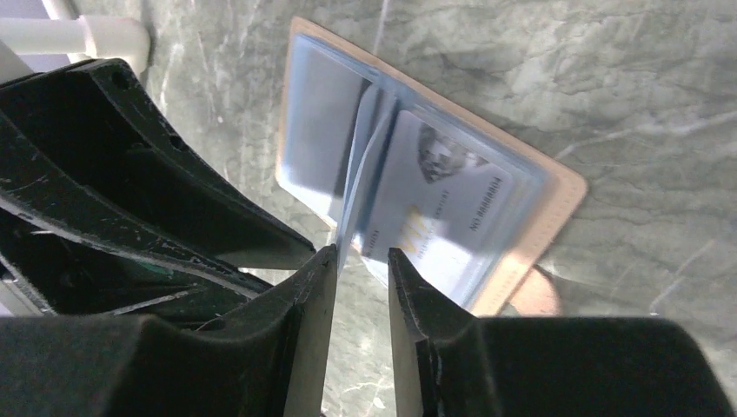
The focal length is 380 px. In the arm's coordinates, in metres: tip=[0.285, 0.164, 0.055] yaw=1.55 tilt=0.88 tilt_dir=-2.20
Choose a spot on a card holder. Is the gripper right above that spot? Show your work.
Card holder: pixel (413, 175)
Going straight down, the gripper lands at: (420, 224)
Gap right in the picture: about -0.005 m
Gap up in the picture: about 0.023 m
Picture right, in the arm's axes = (cos(yaw), sin(yaw)) = (cos(1.55), sin(1.55)) = (0.021, 1.000)
Picture up, in the arm's axes = (-sin(yaw), cos(yaw)) = (-1.000, 0.021)
Move = gap right * picture right + gap up * picture up = -0.005 * (0.021, 1.000) + 0.023 * (-1.000, 0.021) = (-0.023, -0.005) m
New position = tip + move = (0.285, 0.164) + (-0.023, -0.005) = (0.262, 0.159) m
Distance to move = sqrt((-0.023)^2 + (-0.005)^2) = 0.024 m
Lined up (within 0.02 m)? 0.024 >= 0.02, so no
